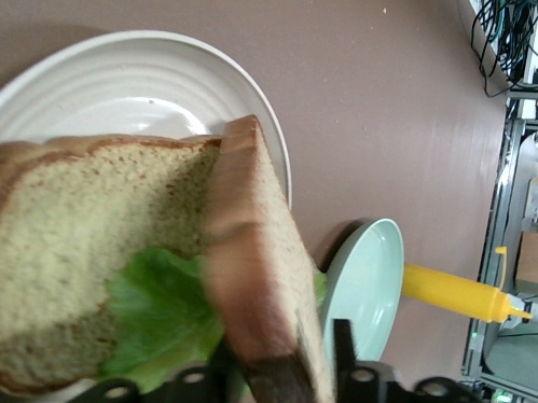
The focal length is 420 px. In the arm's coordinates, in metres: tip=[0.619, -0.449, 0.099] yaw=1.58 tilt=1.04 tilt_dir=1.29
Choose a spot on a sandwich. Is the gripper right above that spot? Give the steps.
Sandwich: at (67, 211)
Spot straight below the gripper: (172, 292)
Error right in the picture ~ -0.033 m
Error up in the picture ~ 0.051 m
Picture right, in the arm's axes = (cos(yaw), sin(yaw)) = (cos(1.58), sin(1.58)) = (-0.009, 1.000)
Picture up, in the arm's axes = (-sin(yaw), cos(yaw)) = (-1.000, -0.009)
Move = error right * picture right + error up * picture up = -0.033 * (-0.009, 1.000) + 0.051 * (-1.000, -0.009) = (-0.051, -0.033) m
New position = tip + move = (0.619, -0.449) + (-0.051, -0.033) = (0.568, -0.482) m
Length of the move = sqrt((-0.051)**2 + (-0.033)**2) = 0.061 m
Lined up (within 0.02 m)? 0.061 >= 0.02, so no
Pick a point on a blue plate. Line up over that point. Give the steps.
Blue plate: at (367, 268)
Spot straight below the gripper: (172, 292)
Error right in the picture ~ 0.283 m
Error up in the picture ~ -0.141 m (measured parallel to the ground, though from here the point appears above the landing spot)
Picture right, in the arm's axes = (cos(yaw), sin(yaw)) = (cos(1.58), sin(1.58)) = (-0.009, 1.000)
Picture up, in the arm's axes = (-sin(yaw), cos(yaw)) = (-1.000, -0.009)
Move = error right * picture right + error up * picture up = 0.283 * (-0.009, 1.000) + (-0.141) * (-1.000, -0.009) = (0.138, 0.284) m
New position = tip + move = (0.619, -0.449) + (0.138, 0.284) = (0.757, -0.165) m
Length of the move = sqrt(0.138**2 + 0.284**2) = 0.316 m
Lined up before moving (within 0.02 m)? 0.316 >= 0.02, so no
